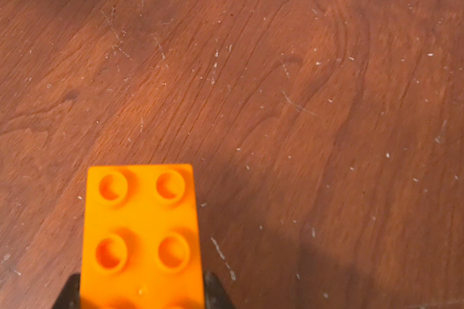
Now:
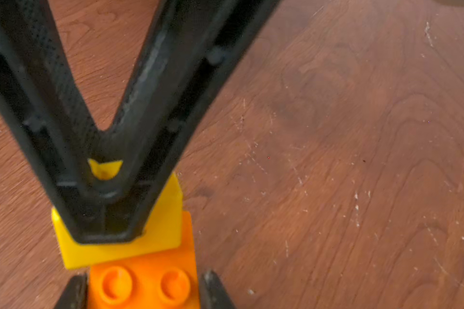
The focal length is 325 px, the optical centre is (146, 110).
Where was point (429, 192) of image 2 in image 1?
[294, 27]
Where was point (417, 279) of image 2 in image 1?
[260, 116]
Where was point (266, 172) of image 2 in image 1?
[131, 59]
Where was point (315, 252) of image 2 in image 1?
[168, 120]
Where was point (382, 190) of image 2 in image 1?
[244, 40]
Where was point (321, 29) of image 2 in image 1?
out of view
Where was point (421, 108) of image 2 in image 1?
out of view
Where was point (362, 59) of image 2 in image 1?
out of view
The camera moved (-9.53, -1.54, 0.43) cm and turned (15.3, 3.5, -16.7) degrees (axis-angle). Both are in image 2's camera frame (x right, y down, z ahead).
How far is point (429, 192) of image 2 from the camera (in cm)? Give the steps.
In image 1: (294, 27)
Lens distortion: small, but non-square pixels can throw off triangulation
Depth: about 20.0 cm
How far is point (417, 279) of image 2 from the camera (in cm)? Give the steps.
In image 1: (260, 116)
Lens distortion: small, but non-square pixels can throw off triangulation
Depth: about 16.1 cm
